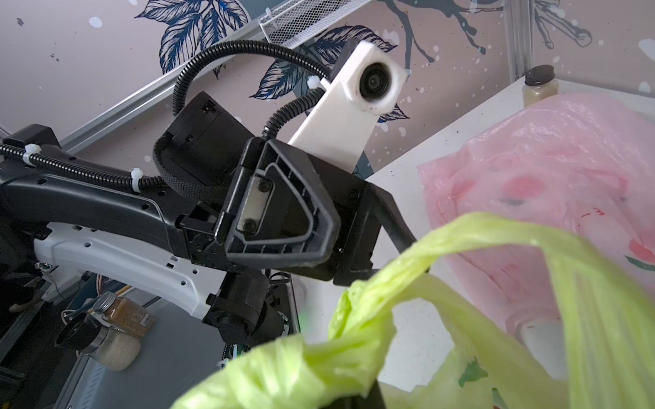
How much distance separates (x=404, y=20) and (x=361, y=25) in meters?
0.099

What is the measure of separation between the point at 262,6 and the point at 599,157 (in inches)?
24.28

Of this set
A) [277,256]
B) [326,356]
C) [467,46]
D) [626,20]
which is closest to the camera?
[326,356]

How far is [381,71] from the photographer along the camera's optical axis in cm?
16.8

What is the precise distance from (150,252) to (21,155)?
143 mm

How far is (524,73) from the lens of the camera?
69.2 cm

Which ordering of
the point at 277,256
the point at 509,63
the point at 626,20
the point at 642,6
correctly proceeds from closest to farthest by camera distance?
the point at 277,256
the point at 642,6
the point at 626,20
the point at 509,63

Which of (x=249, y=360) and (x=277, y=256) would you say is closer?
(x=249, y=360)

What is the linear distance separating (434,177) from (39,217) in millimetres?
529

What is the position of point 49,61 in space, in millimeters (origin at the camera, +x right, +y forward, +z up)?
(-465, 502, 225)

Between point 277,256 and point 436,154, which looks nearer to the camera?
point 277,256

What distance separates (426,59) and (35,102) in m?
0.768

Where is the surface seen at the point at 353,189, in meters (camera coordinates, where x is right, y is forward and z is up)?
(0.018, 0.184, 0.009)

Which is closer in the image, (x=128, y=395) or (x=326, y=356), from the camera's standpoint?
(x=326, y=356)

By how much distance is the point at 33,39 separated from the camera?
19.07 inches

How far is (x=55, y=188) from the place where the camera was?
263 mm

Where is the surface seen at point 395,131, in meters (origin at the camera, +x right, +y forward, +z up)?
(0.179, 0.714, 0.177)

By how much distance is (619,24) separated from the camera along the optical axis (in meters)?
0.469

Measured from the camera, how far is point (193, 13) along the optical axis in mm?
513

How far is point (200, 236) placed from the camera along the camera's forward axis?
0.266 meters

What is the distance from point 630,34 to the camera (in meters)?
0.458

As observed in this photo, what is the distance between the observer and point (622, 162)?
14.17 inches

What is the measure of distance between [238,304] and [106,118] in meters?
0.415
